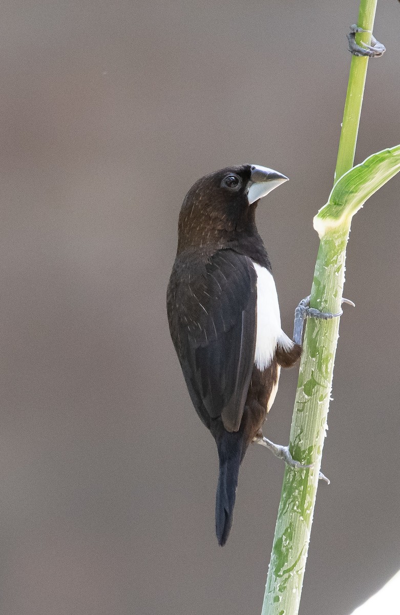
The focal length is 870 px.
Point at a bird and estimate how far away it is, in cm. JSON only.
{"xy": [228, 318], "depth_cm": 24.9}
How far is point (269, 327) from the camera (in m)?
0.26
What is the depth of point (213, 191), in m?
0.26
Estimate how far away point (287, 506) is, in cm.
21.1
